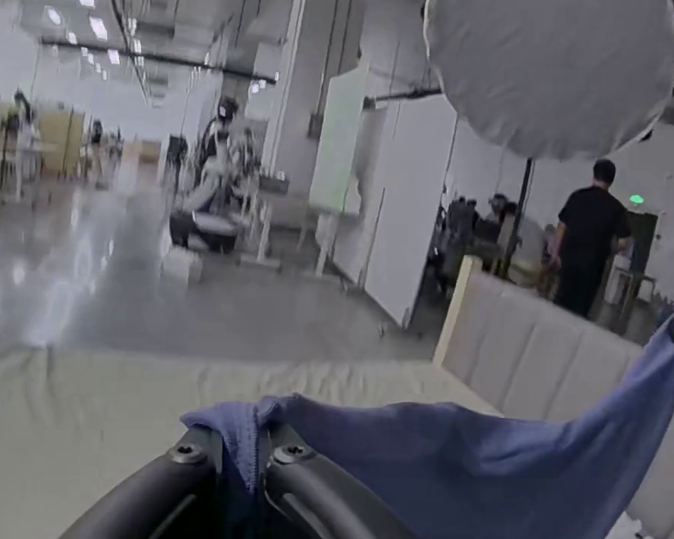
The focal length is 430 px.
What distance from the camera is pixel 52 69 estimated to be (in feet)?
18.02

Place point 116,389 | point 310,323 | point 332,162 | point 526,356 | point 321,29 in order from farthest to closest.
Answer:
point 321,29 → point 332,162 → point 310,323 → point 526,356 → point 116,389

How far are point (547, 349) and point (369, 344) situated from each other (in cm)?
189.8

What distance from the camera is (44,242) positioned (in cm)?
321.2

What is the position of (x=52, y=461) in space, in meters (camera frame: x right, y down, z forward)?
(-0.480, 0.357, 0.599)

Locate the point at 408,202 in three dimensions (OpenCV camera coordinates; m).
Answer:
(0.586, -0.528, 3.443)

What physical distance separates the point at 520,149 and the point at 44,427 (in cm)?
162.0

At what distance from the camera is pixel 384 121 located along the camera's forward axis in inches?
158.91

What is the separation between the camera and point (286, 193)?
431.2 cm

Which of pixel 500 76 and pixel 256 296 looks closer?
pixel 500 76

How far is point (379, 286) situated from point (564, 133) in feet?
8.27

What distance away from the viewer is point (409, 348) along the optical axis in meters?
3.08

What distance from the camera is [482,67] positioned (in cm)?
127.2

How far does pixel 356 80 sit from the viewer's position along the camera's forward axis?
4199mm

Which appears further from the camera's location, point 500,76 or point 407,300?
point 407,300

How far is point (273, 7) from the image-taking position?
21.568 ft

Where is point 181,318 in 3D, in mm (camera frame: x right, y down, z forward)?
(-963, 318, 2565)

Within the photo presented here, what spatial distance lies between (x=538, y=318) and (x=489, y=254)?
10.853ft

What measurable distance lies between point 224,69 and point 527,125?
667.3cm

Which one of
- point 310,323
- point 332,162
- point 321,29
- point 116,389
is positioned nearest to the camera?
point 116,389

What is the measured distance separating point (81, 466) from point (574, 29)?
1626mm

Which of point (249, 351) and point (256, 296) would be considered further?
point (256, 296)

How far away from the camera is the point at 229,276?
3649mm
